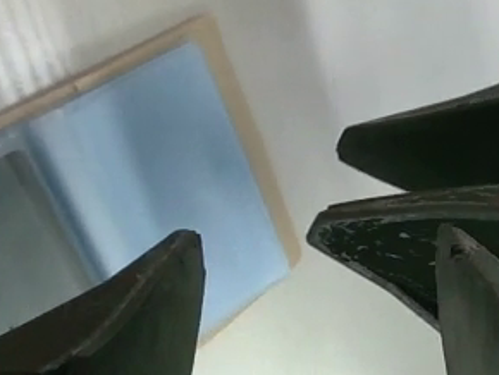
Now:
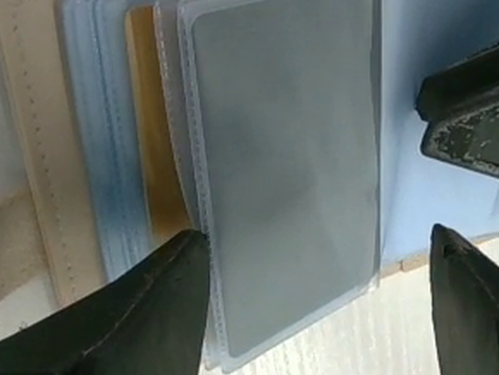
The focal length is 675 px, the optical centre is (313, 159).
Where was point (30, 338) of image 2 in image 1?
on the gripper
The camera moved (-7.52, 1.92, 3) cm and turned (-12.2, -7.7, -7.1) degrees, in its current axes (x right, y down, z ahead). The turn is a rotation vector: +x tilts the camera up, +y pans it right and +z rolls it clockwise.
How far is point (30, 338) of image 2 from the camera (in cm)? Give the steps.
Same point in image 1: it moves with the camera, so can't triangulate
Depth ≈ 8.6 cm
